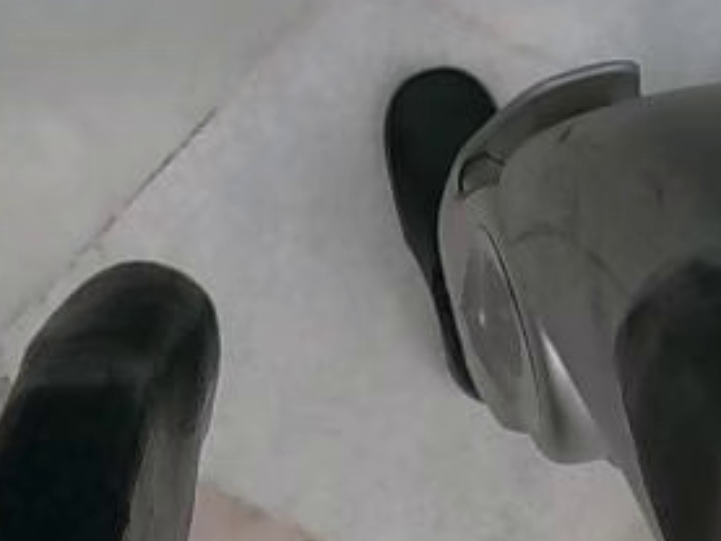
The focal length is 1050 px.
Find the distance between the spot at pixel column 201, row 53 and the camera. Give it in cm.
57.7
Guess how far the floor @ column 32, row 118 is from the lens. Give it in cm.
58.3
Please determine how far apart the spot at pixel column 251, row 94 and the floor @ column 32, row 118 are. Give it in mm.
124
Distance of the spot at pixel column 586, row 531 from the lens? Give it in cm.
62.2
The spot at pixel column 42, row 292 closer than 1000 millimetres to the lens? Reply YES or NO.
YES
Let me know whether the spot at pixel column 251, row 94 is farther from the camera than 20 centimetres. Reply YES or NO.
YES
